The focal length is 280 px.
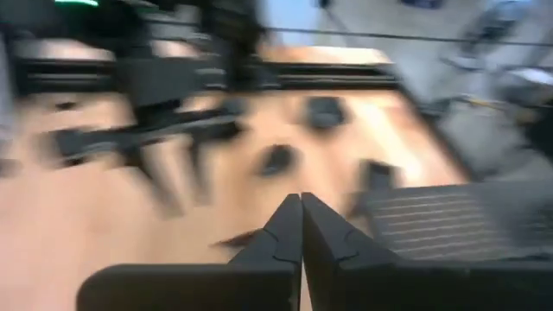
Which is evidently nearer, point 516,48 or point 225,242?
point 225,242

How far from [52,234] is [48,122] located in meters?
0.200

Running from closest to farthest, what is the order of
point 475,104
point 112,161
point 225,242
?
point 225,242, point 112,161, point 475,104

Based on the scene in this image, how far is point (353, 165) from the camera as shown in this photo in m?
0.473

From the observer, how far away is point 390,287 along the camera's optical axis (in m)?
0.041

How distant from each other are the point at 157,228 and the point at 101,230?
0.065 metres

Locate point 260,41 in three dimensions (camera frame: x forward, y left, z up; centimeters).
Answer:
(50.4, 2.4, 20.8)

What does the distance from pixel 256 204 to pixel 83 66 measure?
40.8cm

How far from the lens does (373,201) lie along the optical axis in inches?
10.16

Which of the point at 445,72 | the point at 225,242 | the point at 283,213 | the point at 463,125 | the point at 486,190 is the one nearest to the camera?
the point at 283,213

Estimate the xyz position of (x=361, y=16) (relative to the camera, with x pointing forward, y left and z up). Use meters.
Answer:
(3.081, -0.969, 1.548)

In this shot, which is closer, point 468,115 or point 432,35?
point 468,115

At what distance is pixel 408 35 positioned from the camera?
2930mm

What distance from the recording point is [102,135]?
0.231 metres

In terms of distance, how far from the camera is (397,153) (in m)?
0.509

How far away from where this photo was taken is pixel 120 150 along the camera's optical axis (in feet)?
0.756

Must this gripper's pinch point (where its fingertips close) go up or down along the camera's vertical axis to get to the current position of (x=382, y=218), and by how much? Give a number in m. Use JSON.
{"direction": "down", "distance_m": 0.036}

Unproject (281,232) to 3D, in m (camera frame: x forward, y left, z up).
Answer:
(0.071, -0.002, -0.019)

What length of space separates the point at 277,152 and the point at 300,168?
45 millimetres

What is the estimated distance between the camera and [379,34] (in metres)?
2.842

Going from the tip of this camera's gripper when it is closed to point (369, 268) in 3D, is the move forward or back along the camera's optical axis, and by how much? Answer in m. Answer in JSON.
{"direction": "back", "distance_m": 0.060}

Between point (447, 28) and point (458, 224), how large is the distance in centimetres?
382.2

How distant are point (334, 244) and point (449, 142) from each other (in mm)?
560

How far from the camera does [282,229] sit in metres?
0.074

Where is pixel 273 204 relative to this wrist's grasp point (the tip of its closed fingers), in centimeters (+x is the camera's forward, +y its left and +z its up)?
(29.0, 1.1, -4.9)

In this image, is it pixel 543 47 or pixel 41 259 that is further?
pixel 543 47

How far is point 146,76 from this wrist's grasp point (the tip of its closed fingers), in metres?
0.169
